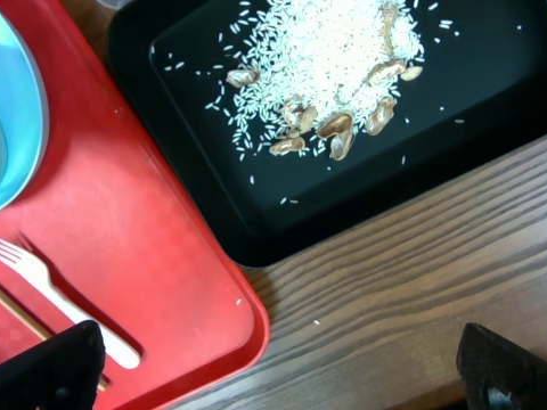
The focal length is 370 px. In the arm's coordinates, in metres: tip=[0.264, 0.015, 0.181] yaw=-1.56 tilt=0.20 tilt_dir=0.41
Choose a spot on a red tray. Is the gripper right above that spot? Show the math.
Red tray: at (105, 214)
Where the gripper would land: (301, 188)
Error right in the picture: about -0.159 m
Error up in the picture: about -0.026 m
Picture right, in the arm's axes = (cos(yaw), sin(yaw)) = (cos(-1.56), sin(-1.56)) = (0.011, -1.000)
Picture up, in the arm's axes = (-sin(yaw), cos(yaw)) = (1.000, 0.011)
Move = error right * picture right + error up * picture up = -0.159 * (0.011, -1.000) + (-0.026) * (1.000, 0.011) = (-0.028, 0.159) m
New position = tip + move = (0.264, 0.015) + (-0.028, 0.159) = (0.236, 0.174) m
Distance to move = sqrt((-0.028)^2 + 0.159^2) = 0.161 m
Lined up (within 0.02 m)? 0.161 >= 0.02, so no
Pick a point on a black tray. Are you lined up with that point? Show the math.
Black tray: at (515, 80)
Where the gripper would land: (301, 188)
Error right in the picture: about 0.142 m
Error up in the picture: about 0.078 m
Picture right, in the arm's axes = (cos(yaw), sin(yaw)) = (cos(-1.56), sin(-1.56)) = (0.011, -1.000)
Picture up, in the arm's axes = (-sin(yaw), cos(yaw)) = (1.000, 0.011)
Move = error right * picture right + error up * picture up = 0.142 * (0.011, -1.000) + 0.078 * (1.000, 0.011) = (0.080, -0.141) m
New position = tip + move = (0.264, 0.015) + (0.080, -0.141) = (0.344, -0.126) m
Distance to move = sqrt(0.080^2 + (-0.141)^2) = 0.162 m
Lined up (within 0.02 m)? 0.162 >= 0.02, so no
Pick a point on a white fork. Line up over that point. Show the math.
White fork: at (22, 261)
Where the gripper would land: (301, 188)
Error right in the picture: about -0.238 m
Error up in the picture: about -0.068 m
Picture right, in the arm's axes = (cos(yaw), sin(yaw)) = (cos(-1.56), sin(-1.56)) = (0.011, -1.000)
Picture up, in the arm's axes = (-sin(yaw), cos(yaw)) = (1.000, 0.011)
Move = error right * picture right + error up * picture up = -0.238 * (0.011, -1.000) + (-0.068) * (1.000, 0.011) = (-0.071, 0.237) m
New position = tip + move = (0.264, 0.015) + (-0.071, 0.237) = (0.193, 0.252) m
Distance to move = sqrt((-0.071)^2 + 0.237^2) = 0.247 m
Lined up already (within 0.02 m)? 0.247 >= 0.02, so no
